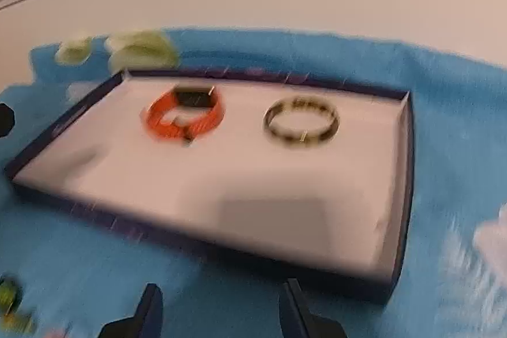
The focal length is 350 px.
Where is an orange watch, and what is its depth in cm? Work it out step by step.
Location: (182, 96)
Edge pixels: (151, 132), (219, 94)
Size in the image = √((219 − 151)² + (132 − 94)²) = 78 px
Physical size ≈ 6.8 cm
Depth = focal length × physical size / size in the image = 350 × 6.8 / 78 = 30.5 cm
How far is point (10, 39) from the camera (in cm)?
55.7
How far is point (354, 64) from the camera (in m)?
0.31
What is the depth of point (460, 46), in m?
0.26
